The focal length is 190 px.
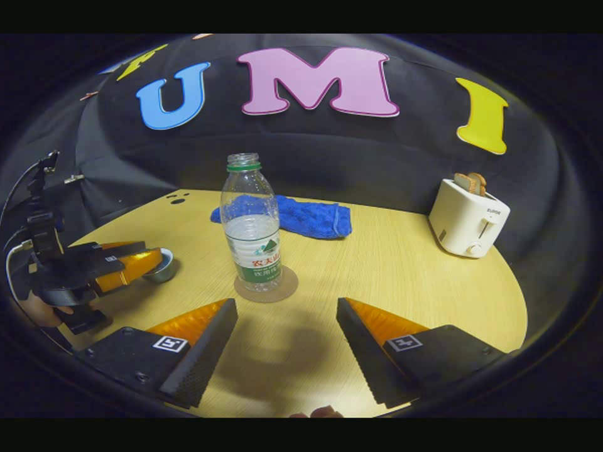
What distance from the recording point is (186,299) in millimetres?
229

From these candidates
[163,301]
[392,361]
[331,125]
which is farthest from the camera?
[331,125]

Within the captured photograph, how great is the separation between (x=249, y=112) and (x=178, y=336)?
1.971ft

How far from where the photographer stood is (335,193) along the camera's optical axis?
61.6 cm

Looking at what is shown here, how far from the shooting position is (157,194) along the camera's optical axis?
63.2 centimetres

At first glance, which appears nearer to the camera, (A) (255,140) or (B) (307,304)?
(B) (307,304)

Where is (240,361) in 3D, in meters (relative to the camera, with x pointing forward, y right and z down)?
(0.149, -0.065, 0.170)

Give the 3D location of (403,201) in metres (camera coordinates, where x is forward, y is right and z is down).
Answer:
(0.571, 0.349, -0.100)

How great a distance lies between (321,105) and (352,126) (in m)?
0.11

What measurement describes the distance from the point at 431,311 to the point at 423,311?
2.0cm

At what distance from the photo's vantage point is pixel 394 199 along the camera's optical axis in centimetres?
57.7

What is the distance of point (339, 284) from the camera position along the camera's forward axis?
28.3cm

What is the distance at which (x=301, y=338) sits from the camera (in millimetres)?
190

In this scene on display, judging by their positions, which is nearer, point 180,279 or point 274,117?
point 180,279

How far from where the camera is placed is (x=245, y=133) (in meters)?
0.51

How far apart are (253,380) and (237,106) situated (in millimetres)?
705

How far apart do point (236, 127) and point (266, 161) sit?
0.17m

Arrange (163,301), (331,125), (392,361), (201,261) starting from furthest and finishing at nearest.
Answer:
(331,125)
(201,261)
(163,301)
(392,361)

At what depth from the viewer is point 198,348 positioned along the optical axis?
0.07 metres

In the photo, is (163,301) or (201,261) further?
(201,261)

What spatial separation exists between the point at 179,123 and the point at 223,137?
0.19 meters

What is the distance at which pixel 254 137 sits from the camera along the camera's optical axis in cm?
51.9

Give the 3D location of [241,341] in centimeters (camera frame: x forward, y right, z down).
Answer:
(17.6, -6.9, 15.5)
